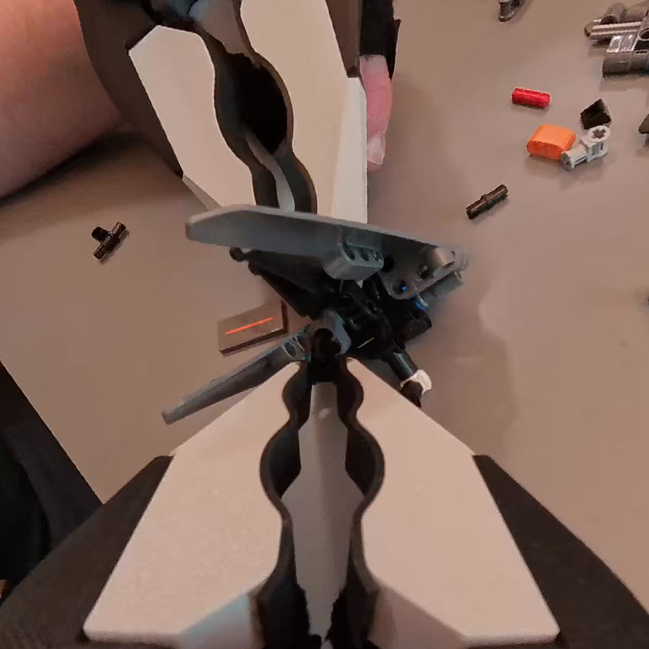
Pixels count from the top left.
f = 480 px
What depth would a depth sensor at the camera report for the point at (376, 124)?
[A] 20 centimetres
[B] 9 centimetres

A

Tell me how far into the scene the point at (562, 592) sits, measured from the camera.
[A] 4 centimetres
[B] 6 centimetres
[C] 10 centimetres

B

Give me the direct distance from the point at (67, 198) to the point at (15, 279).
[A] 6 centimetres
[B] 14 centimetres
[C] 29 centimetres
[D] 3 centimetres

A

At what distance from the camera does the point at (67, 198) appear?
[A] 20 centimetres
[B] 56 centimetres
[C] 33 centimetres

C

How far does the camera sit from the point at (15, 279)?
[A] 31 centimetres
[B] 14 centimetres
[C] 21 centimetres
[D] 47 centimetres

A

